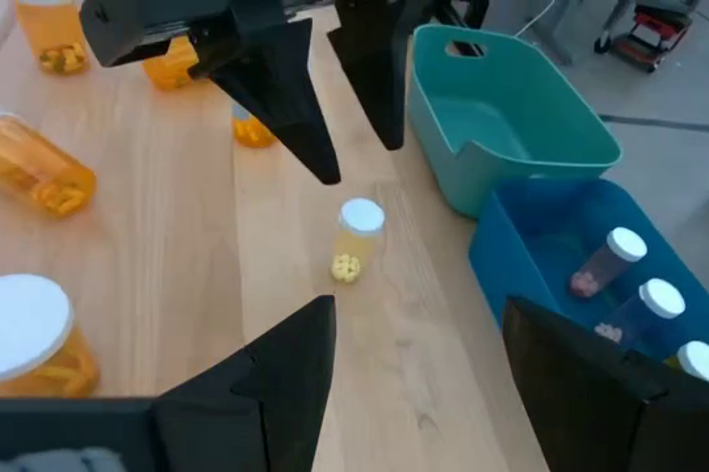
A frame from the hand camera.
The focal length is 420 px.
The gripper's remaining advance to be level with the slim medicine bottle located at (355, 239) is 14.6cm.
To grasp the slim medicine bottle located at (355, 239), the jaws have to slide left.
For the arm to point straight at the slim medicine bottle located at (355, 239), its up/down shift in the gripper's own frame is 3.6cm down.
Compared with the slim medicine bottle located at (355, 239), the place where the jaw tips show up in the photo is lower.
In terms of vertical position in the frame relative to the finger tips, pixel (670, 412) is further down.
